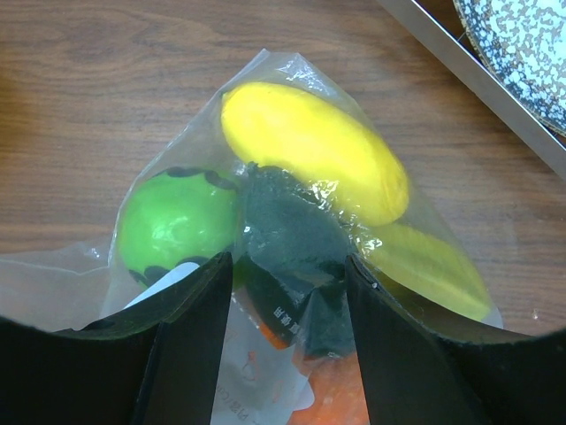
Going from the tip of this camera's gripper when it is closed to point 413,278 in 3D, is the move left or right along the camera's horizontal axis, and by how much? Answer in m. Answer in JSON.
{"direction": "right", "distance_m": 0.065}

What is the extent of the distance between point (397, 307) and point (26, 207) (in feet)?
0.953

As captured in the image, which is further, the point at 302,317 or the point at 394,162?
the point at 394,162

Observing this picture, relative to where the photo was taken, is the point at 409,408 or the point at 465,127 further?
the point at 465,127

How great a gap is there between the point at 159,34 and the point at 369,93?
0.151m

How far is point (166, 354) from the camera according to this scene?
7.2 centimetres

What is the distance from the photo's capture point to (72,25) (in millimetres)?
245

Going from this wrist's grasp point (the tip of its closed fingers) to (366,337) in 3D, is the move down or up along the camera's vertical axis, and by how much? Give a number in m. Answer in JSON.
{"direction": "down", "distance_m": 0.019}

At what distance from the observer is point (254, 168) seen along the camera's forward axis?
0.180m

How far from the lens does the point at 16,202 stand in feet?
0.862

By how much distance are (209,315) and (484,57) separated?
17.4 centimetres

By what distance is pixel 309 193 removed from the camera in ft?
0.561

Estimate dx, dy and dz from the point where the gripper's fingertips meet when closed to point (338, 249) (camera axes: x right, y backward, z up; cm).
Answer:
(2.4, -1.3, 0.3)

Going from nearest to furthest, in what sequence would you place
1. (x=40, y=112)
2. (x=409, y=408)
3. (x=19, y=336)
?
(x=19, y=336), (x=409, y=408), (x=40, y=112)

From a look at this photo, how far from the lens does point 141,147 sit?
250mm

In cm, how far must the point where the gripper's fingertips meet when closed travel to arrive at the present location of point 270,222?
2.2

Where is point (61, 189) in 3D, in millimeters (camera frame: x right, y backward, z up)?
(-172, -259, 21)

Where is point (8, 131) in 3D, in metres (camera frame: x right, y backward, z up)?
(-0.211, -0.257, 0.065)

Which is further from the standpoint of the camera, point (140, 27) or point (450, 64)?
point (140, 27)

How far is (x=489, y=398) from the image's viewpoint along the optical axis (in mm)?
47

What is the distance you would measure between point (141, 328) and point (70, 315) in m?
0.252

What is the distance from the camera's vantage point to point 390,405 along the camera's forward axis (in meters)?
0.083

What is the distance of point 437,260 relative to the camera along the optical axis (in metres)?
0.189

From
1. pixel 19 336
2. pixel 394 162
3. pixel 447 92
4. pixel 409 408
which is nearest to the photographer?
pixel 19 336

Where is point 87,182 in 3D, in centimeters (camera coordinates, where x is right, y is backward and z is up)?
(-15.0, -25.6, 2.6)

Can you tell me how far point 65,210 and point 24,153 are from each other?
52 mm

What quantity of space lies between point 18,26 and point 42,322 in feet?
0.728
